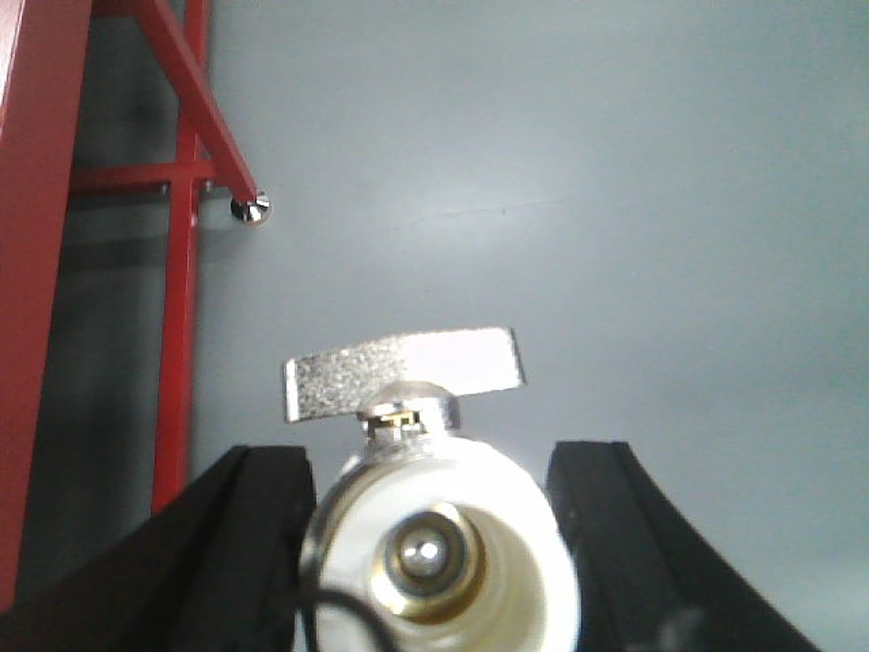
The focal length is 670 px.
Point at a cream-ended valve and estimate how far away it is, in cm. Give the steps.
Pixel: (432, 529)
Endpoints: (318, 508), (538, 488)
Size in the image = √((538 − 318)² + (508 − 488)²) = 221 px
True size ≈ 3.7 cm
Distance from the camera = focal length × true size ÷ size in the image = 670 × 3.7 ÷ 221 = 11.2 cm
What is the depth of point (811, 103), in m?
1.38
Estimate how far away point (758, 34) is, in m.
1.45
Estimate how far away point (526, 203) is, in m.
1.30
